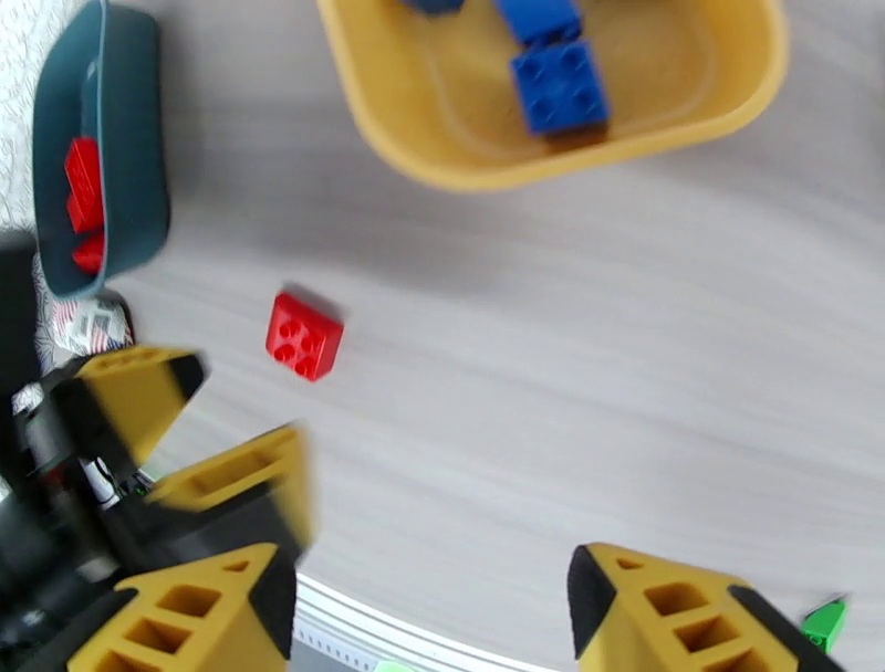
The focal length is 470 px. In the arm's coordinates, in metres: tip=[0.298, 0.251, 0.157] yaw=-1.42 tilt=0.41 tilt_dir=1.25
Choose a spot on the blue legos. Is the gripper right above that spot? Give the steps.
Blue legos: pixel (559, 82)
Spot straight below the gripper: (553, 362)
Error right in the image ≈ 0.006 m
Error up in the image ≈ 0.120 m
Image right, in the arm's axes = (cos(yaw), sin(yaw)) = (cos(-1.42), sin(-1.42)) = (0.150, -0.989)
Image up, in the arm's axes = (-sin(yaw), cos(yaw)) = (0.989, 0.150)
Move = error right * image right + error up * image up = 0.006 * (0.150, -0.989) + 0.120 * (0.989, 0.150) = (0.120, 0.012) m
New position = tip + move = (0.298, 0.251) + (0.120, 0.012) = (0.418, 0.263) m
Length of the move = sqrt(0.120^2 + 0.012^2) = 0.121 m
Lined up (within 0.02 m)? 0.121 >= 0.02, so no
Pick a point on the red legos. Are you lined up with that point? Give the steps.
Red legos: pixel (81, 187)
Spot straight below the gripper: (553, 362)
Error right in the image ≈ -0.343 m
Error up in the image ≈ 0.117 m
Image right, in the arm's axes = (cos(yaw), sin(yaw)) = (cos(-1.42), sin(-1.42)) = (0.150, -0.989)
Image up, in the arm's axes = (-sin(yaw), cos(yaw)) = (0.989, 0.150)
Move = error right * image right + error up * image up = -0.343 * (0.150, -0.989) + 0.117 * (0.989, 0.150) = (0.064, 0.357) m
New position = tip + move = (0.298, 0.251) + (0.064, 0.357) = (0.362, 0.608) m
Length of the move = sqrt(0.064^2 + 0.357^2) = 0.363 m
Lined up (within 0.02 m)? 0.363 >= 0.02, so no
